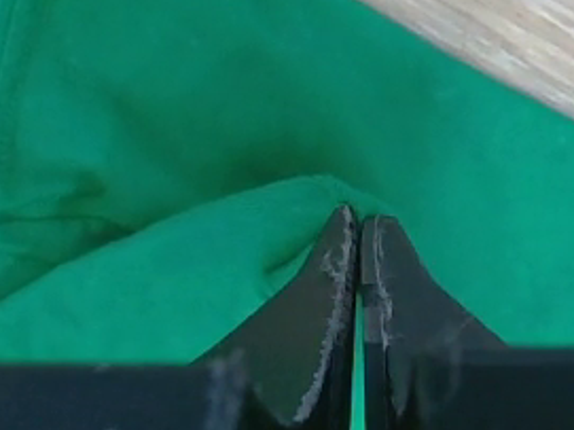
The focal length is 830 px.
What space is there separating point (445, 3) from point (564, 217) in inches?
2.96

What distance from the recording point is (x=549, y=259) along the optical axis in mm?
253

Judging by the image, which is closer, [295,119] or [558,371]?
[558,371]

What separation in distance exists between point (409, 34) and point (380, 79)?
0.050 feet

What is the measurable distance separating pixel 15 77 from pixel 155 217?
5.2cm

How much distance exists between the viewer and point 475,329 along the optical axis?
9.4 cm

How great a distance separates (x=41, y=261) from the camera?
0.235 m

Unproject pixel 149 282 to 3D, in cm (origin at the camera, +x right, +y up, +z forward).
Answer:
(-3.8, -1.9, 24.6)

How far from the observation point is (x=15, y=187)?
0.751ft

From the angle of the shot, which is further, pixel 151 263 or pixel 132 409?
pixel 151 263

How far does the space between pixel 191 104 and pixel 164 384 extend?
0.199 meters

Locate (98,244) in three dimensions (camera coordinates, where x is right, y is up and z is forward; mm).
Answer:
(-51, -8, 239)

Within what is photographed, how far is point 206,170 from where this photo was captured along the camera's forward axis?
0.773 ft

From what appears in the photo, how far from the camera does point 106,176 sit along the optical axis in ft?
0.764

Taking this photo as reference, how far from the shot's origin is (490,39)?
9.41 inches

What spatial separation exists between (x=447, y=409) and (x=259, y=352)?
50 millimetres

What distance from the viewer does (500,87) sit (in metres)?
0.239

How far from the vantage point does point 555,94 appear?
0.245 m

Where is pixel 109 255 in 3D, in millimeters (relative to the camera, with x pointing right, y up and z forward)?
(-48, -10, 238)
